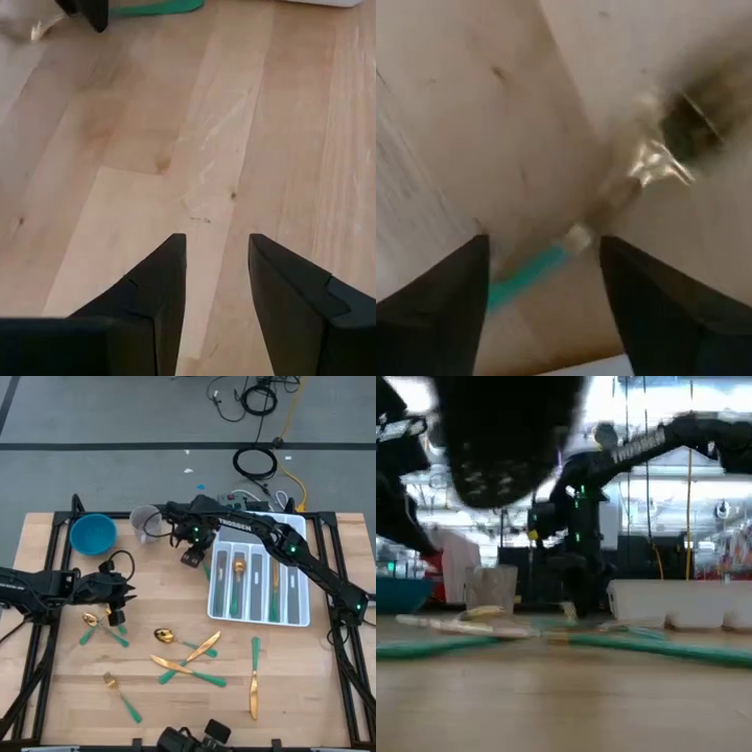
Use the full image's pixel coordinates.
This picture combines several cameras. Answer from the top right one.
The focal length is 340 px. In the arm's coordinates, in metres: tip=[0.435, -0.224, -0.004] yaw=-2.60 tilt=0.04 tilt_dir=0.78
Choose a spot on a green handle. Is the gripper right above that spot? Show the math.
Green handle: pixel (525, 277)
Going straight down, the gripper lands at: (549, 248)
Offset right in the picture ≈ -0.007 m
Offset up in the picture ≈ -0.011 m
Picture right, in the arm's axes = (cos(yaw), sin(yaw)) = (cos(-2.60), sin(-2.60)) = (-0.857, -0.516)
Picture up, in the arm's axes = (-sin(yaw), cos(yaw)) = (0.516, -0.857)
Move = offset right × picture right + offset up × picture up = -0.007 × (-0.857, -0.516) + (-0.011) × (0.516, -0.857) = (0.000, 0.013) m
Goal = tip + move = (0.435, -0.224) + (0.000, 0.013) = (0.435, -0.211) m
Distance to move = √(0.000² + 0.013²) = 0.013 m
Lined up (within 0.02 m)? 0.013 < 0.02, so yes
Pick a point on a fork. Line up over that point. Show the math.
Fork: pixel (652, 166)
Going straight down, the gripper lands at: (549, 248)
Offset right in the picture ≈ 0.029 m
Offset up in the picture ≈ 0.028 m
Picture right, in the arm's axes = (cos(yaw), sin(yaw)) = (cos(-2.60), sin(-2.60)) = (-0.857, -0.516)
Picture up, in the arm's axes = (-sin(yaw), cos(yaw)) = (0.516, -0.857)
Move = offset right × picture right + offset up × picture up = 0.029 × (-0.857, -0.516) + 0.028 × (0.516, -0.857) = (-0.010, -0.039) m
Goal = tip + move = (0.435, -0.224) + (-0.010, -0.039) = (0.425, -0.263) m
Distance to move = √((-0.010)² + (-0.039)²) = 0.040 m
Lined up before the move (within 0.02 m)? 0.040 ≥ 0.02, so no
